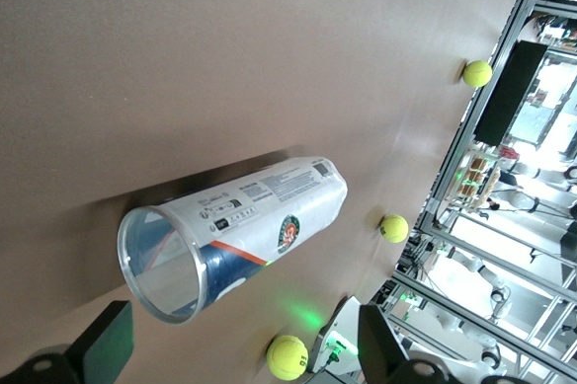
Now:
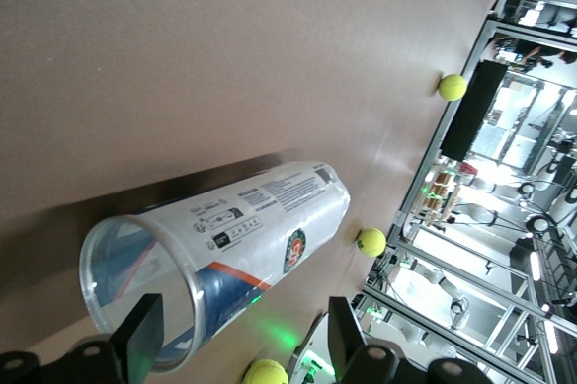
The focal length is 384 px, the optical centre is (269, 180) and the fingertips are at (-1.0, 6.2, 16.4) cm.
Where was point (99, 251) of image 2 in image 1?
[131, 233]
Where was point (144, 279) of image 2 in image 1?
[170, 254]
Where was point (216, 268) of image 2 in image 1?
[216, 245]
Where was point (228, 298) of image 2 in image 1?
[227, 269]
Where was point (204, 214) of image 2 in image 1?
[209, 204]
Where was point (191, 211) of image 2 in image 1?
[198, 202]
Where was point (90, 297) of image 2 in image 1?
[126, 268]
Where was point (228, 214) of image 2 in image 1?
[229, 204]
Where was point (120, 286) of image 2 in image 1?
[148, 260]
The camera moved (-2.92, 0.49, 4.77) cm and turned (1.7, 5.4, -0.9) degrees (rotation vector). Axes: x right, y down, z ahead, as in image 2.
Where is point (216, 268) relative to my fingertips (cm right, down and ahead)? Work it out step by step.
Same point in image 1: (216, 245)
Lens distortion: small
Corrected for the turn = (216, 245) rotated by (-1.7, -5.4, 0.9) degrees = (177, 257)
Parallax in x = 177 - 216 = -39 px
Pixels from centre = 177 - 269 = -92 px
Depth = (focal length · move right - pixels from centre · move ahead) / parallax = (384 · (-2.92) - (-92) · 4.77) / (-39) = (-1121.28 - (-438.84)) / (-39) = -682.44 / (-39) = 17.5 cm
Right of the camera = (x - centre x) · depth / focal length = (216 - 269) · 17.5 / 384 = -2.4 cm
Down from the camera = (y - centre y) · depth / focal length = (268 - 180) · 17.5 / 384 = 4.0 cm
Offset = (right, down, depth) - fingertips = (-2.4, 4.0, 17.5) - (-1.0, 6.2, 16.4) = (-1.4, -2.2, 1.1) cm
Between the fingers? no
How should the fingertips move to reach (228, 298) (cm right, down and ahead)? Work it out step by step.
Same point in image 1: (227, 269)
Lens distortion: small
Corrected for the turn = (227, 269) rotated by (-1.7, -5.4, 0.9) degrees = (188, 282)
Parallax in x = 188 - 228 = -40 px
Pixels from centre = 188 - 269 = -81 px
Depth = (focal length · move right - pixels from centre · move ahead) / parallax = (384 · (-2.92) - (-81) · 4.77) / (-40) = (-1121.28 - (-386.37)) / (-40) = -734.91 / (-40) = 18.4 cm
Right of the camera = (x - centre x) · depth / focal length = (228 - 269) · 18.4 / 384 = -2.0 cm
Down from the camera = (y - centre y) · depth / focal length = (298 - 180) · 18.4 / 384 = 5.7 cm
Offset = (right, down, depth) - fingertips = (-2.0, 5.7, 18.4) - (-1.0, 6.2, 16.4) = (-1.0, -0.5, 2.0) cm
Between the fingers? no
